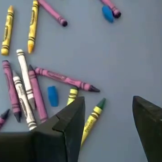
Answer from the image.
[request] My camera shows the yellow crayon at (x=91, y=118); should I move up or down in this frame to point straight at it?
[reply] down
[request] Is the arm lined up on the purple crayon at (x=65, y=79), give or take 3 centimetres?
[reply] no
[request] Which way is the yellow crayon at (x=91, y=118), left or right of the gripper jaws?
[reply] left
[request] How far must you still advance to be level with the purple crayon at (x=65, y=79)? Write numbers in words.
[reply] eight centimetres
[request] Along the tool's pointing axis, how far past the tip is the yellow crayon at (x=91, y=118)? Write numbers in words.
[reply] four centimetres
